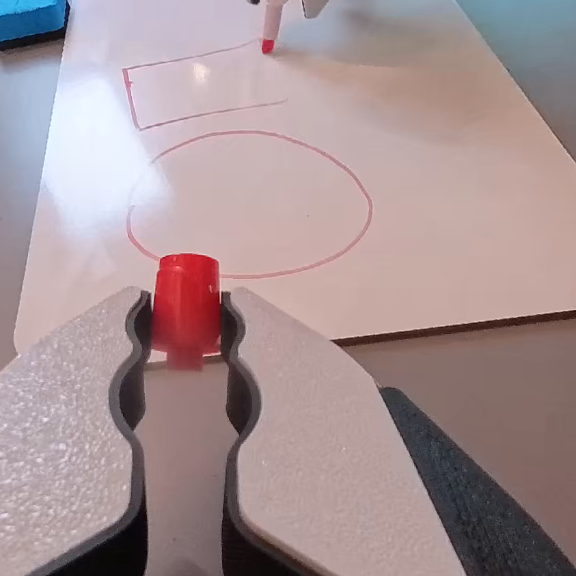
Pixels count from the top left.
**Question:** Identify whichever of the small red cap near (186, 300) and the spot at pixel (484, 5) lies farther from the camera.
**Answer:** The spot at pixel (484, 5) lies farther out.

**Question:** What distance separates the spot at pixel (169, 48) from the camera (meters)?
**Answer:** 0.336 meters, roughly.

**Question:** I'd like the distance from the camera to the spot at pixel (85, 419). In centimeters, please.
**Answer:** It's about 8.1 centimeters away.

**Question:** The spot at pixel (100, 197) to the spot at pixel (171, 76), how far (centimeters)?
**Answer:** Looks like 10.2 centimeters.

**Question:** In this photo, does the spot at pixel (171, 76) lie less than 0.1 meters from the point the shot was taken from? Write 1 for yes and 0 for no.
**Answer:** 0

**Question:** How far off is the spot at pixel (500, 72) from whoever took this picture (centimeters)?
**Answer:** Close to 30.5 centimeters.

